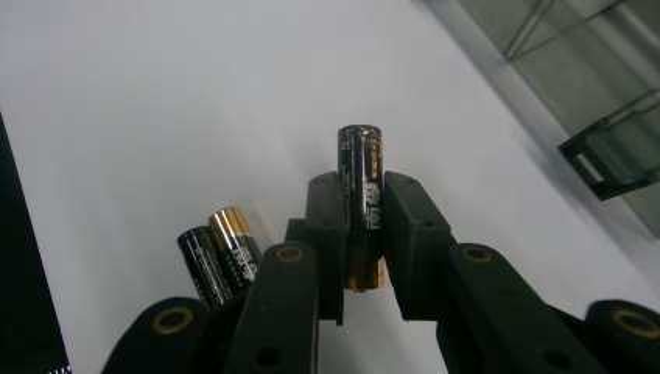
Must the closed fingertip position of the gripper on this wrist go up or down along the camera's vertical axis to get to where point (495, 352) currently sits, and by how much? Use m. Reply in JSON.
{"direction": "down", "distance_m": 0.018}

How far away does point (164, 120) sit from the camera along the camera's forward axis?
0.161 metres

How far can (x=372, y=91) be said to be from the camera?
6.22 inches

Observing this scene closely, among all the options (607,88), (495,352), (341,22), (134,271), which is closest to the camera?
(495,352)

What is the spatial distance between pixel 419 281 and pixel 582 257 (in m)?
0.099

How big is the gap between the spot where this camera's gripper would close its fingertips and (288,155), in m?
0.053

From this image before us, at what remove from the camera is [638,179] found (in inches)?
4.48

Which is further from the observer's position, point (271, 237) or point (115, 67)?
point (115, 67)

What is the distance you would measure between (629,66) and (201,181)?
0.163m

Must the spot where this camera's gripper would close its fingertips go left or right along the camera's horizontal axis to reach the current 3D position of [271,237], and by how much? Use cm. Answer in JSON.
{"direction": "left", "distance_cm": 3.3}

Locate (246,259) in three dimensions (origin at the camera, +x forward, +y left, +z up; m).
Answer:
(0.128, 0.031, -0.027)

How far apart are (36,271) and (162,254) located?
0.184ft

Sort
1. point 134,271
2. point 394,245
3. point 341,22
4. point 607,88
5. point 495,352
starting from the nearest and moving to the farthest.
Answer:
1. point 495,352
2. point 394,245
3. point 607,88
4. point 134,271
5. point 341,22

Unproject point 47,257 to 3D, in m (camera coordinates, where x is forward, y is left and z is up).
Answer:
(0.147, 0.123, -0.031)

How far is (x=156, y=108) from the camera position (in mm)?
163

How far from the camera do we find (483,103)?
0.501 feet

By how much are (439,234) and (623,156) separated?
9.0 cm

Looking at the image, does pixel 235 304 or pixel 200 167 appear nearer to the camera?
pixel 235 304

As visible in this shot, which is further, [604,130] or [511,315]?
[604,130]

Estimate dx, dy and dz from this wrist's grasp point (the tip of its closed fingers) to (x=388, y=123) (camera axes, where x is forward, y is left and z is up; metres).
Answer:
(0.041, -0.018, 0.035)

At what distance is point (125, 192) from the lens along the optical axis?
0.153 m

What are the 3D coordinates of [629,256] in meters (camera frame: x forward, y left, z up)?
(0.132, -0.118, -0.027)

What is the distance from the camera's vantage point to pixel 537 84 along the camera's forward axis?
0.479 ft

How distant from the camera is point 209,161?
0.506 ft

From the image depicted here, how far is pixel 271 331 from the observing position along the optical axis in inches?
2.00

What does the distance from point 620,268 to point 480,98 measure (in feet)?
0.287
